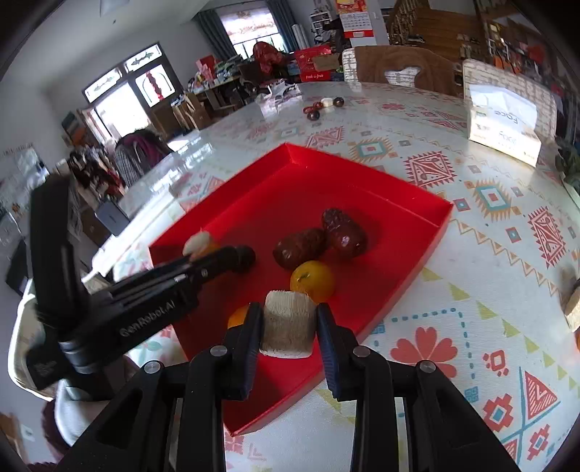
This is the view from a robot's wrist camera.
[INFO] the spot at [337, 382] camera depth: 67 millimeters
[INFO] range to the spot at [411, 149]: 259 millimeters
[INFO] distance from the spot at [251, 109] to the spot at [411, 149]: 567 millimeters
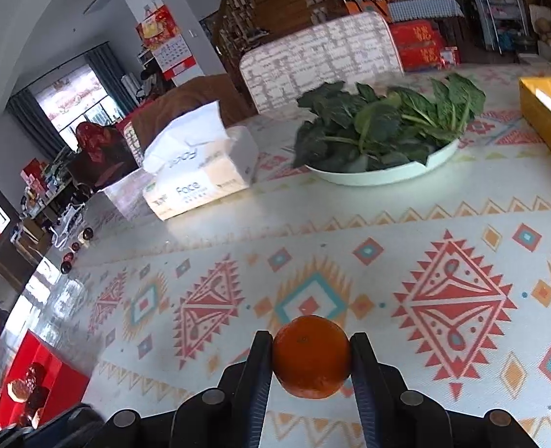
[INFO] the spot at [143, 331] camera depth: 251 millimeters
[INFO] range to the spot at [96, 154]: 3191 millimeters
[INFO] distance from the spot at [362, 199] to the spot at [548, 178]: 167 millimeters
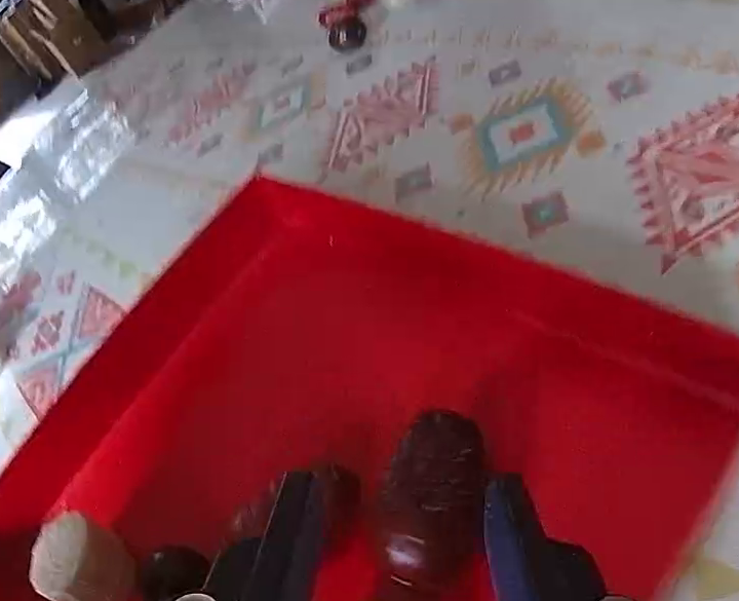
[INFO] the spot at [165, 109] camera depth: 502 millimeters
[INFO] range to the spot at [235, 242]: 292 millimeters
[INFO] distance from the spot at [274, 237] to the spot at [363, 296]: 72 millimeters
